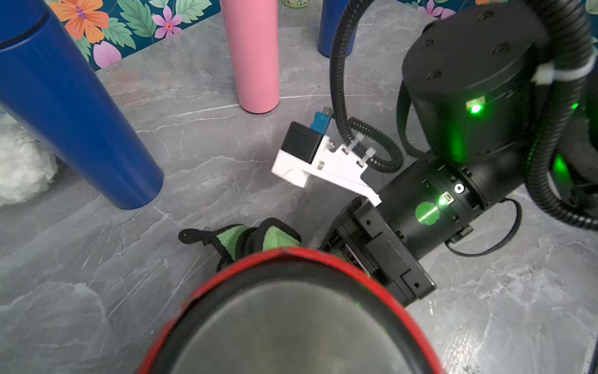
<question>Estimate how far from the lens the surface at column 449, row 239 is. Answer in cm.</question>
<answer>18.5 centimetres</answer>
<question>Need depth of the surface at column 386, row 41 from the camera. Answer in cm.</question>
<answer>49.6 centimetres</answer>
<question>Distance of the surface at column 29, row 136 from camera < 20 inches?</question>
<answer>Yep</answer>
